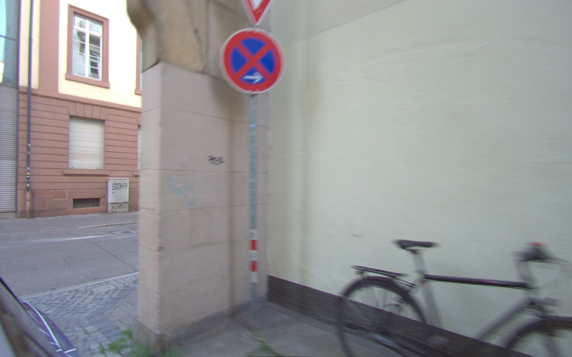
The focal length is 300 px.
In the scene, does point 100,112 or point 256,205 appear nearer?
point 256,205

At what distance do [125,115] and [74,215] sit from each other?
4.71 m

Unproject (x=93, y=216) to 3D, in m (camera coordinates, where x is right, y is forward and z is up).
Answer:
(-7.80, 12.33, -1.59)

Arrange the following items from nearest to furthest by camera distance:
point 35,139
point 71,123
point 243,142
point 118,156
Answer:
point 243,142 < point 35,139 < point 71,123 < point 118,156

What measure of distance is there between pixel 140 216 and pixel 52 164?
149 inches

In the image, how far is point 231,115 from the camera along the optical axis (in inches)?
121

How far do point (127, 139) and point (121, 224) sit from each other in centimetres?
436

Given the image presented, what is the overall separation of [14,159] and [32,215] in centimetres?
210

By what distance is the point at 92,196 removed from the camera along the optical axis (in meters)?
12.7

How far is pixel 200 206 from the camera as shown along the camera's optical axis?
16599 mm

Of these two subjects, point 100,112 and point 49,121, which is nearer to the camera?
point 49,121

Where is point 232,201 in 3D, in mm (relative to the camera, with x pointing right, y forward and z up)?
(-510, 3074, -245)

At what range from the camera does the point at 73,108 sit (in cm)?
1220

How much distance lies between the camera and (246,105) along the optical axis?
10.5ft

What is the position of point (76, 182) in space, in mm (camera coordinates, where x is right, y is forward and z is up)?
(-8493, 12314, -213)

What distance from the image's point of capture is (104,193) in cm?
1304

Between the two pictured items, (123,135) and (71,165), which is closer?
(71,165)

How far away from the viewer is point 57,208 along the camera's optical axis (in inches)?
465

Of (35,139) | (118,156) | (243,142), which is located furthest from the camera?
(118,156)

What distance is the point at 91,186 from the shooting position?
41.7 ft

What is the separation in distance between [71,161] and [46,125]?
1.55 meters

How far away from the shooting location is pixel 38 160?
37.3 feet

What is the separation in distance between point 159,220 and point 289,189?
34.7 feet
